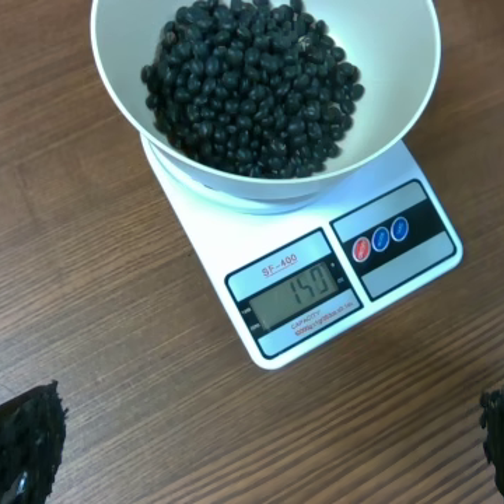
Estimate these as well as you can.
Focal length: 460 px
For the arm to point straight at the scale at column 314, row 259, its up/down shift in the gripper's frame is 53 mm down.
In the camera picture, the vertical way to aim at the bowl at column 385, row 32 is up.
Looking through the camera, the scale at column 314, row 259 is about 276 mm away.
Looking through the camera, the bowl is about 262 mm away.
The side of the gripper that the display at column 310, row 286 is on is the right.
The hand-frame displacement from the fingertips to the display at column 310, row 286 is 15 mm to the right, 66 mm down and 166 mm forward.
